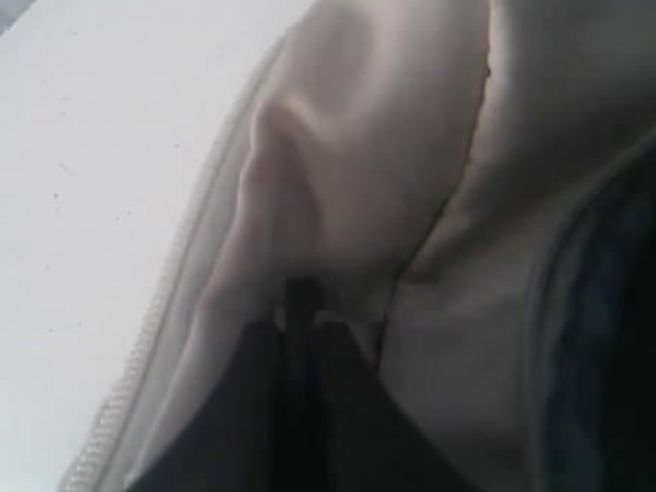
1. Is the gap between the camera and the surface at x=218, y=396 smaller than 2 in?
no
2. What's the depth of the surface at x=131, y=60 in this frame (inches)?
Maybe 16.5 in.
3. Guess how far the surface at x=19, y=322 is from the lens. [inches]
Its depth is about 16.3 in.
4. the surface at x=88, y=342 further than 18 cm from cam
yes
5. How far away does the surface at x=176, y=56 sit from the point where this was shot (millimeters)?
That's 393 mm.
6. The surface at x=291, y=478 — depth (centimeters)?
10.2 cm, roughly.
